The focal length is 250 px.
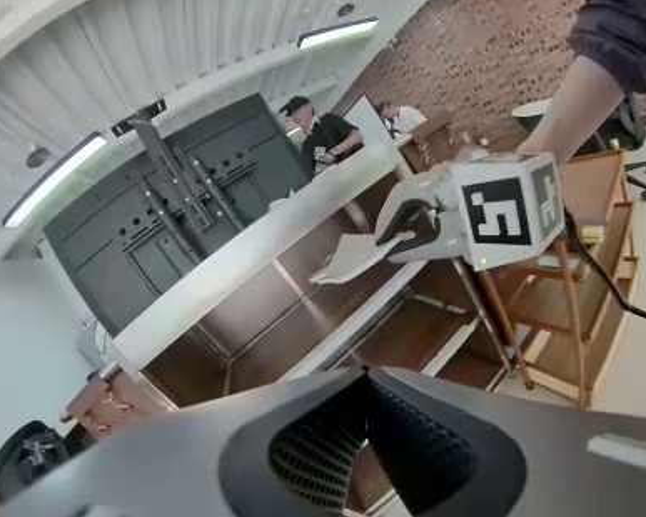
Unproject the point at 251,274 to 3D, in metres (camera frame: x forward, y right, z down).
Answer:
(0.481, -0.137, 0.030)

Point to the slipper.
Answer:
(349, 262)

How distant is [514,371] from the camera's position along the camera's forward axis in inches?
28.17

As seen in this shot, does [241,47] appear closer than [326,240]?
No

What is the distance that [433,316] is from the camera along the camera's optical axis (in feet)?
2.73

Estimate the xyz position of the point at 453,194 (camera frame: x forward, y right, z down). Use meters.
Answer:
(0.204, 0.117, -0.059)

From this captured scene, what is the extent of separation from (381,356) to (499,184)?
827mm

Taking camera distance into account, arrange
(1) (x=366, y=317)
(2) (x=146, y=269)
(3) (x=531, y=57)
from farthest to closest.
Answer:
(3) (x=531, y=57)
(2) (x=146, y=269)
(1) (x=366, y=317)

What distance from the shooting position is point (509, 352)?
0.69 m

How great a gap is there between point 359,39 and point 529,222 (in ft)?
17.05

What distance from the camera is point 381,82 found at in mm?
3916

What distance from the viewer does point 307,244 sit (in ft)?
3.07

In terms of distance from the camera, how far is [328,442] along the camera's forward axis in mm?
84

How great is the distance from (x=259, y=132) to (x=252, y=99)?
20.8 cm

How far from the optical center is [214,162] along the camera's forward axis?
1015mm

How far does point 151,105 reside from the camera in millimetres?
902

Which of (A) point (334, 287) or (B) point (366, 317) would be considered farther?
(A) point (334, 287)

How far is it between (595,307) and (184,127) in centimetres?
169.6
